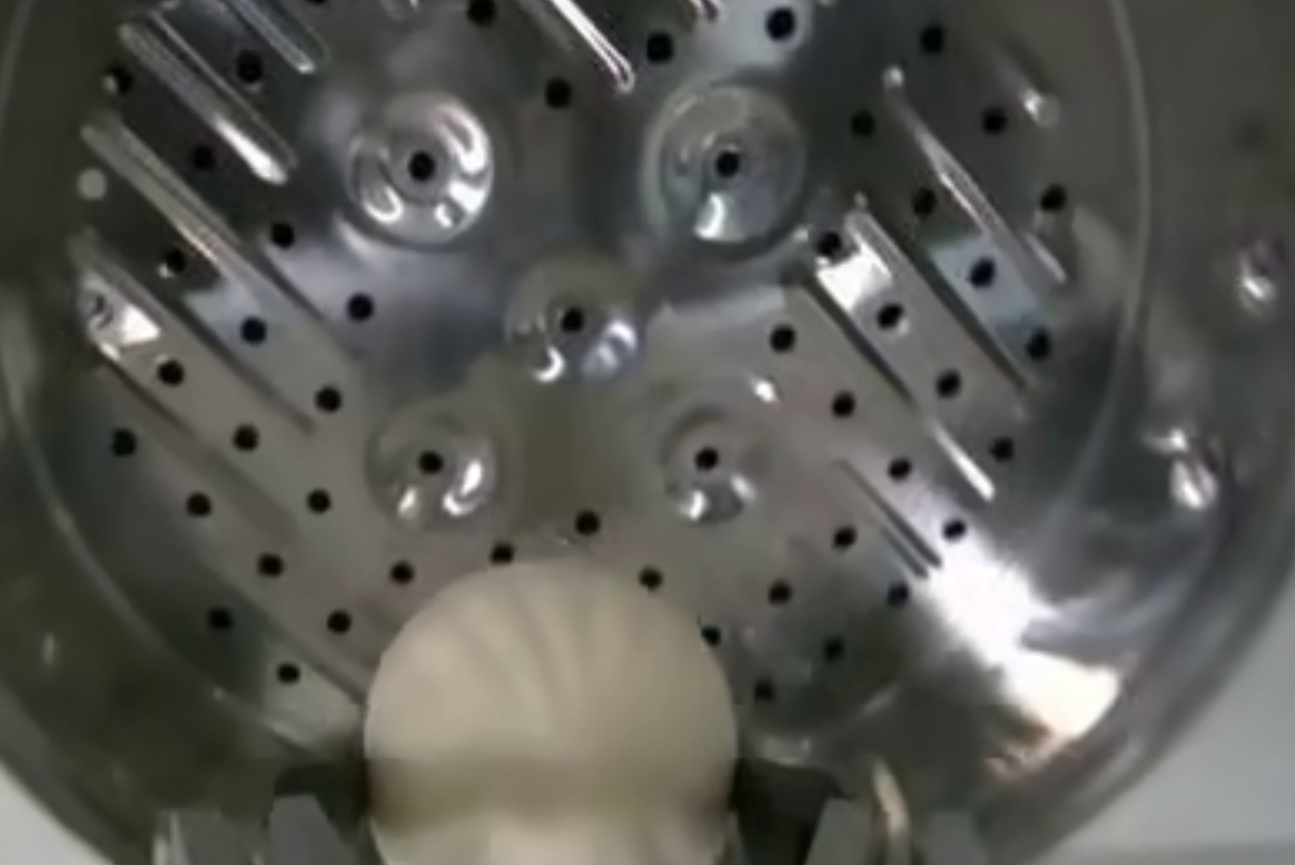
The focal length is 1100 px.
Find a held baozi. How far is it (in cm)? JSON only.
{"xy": [549, 729], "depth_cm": 21.3}
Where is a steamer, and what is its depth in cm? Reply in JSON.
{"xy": [572, 322], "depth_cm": 27.2}
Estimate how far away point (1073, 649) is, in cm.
26.4
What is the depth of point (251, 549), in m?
0.294
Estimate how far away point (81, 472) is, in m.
0.285
